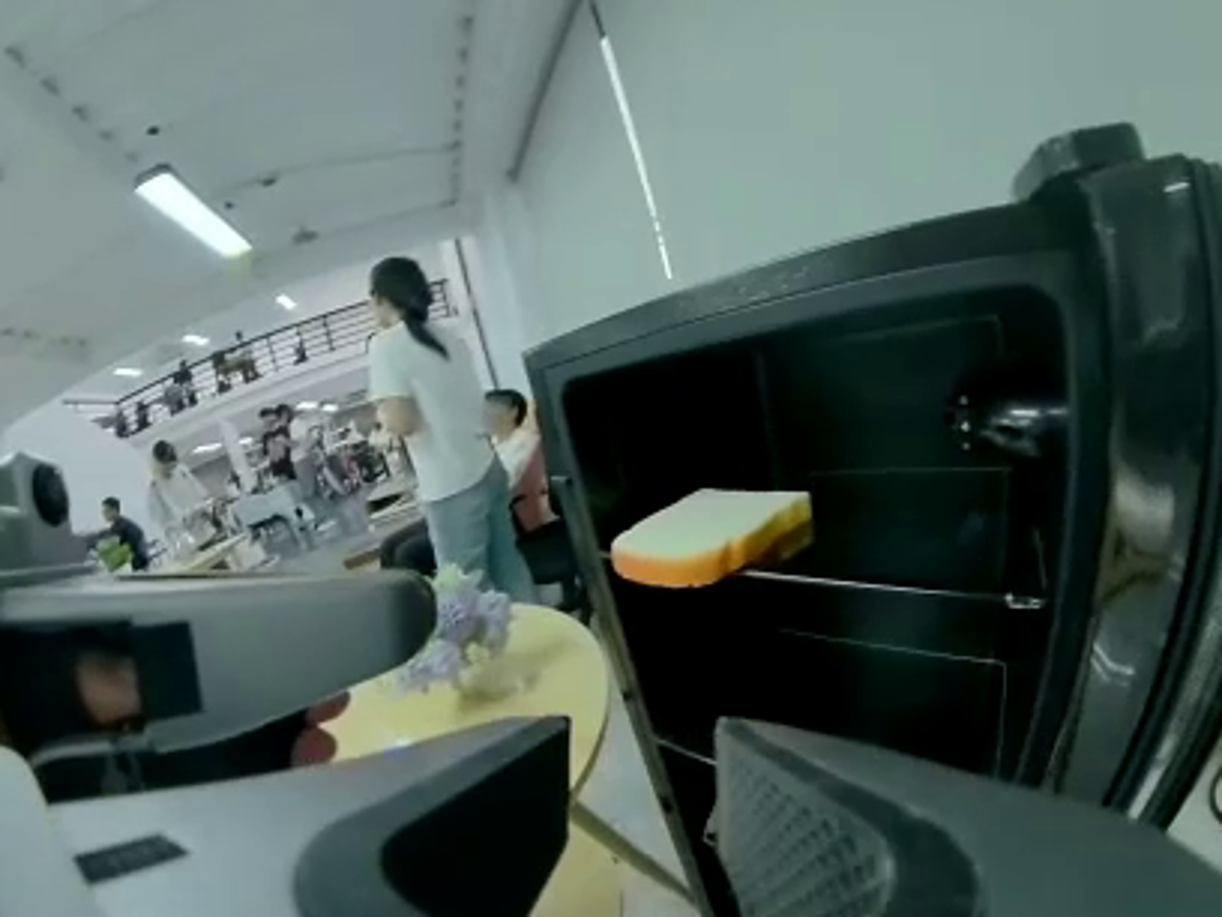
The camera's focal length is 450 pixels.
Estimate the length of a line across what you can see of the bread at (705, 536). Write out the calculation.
Physical size ~ 15.5 cm
Edge pixels: (612, 568), (811, 501)
Size in pixels = sqrt((811 - 612)**2 + (568 - 501)**2) = 210 px
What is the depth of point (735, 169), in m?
1.00
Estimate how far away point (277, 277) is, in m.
2.77
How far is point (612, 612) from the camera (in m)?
0.40
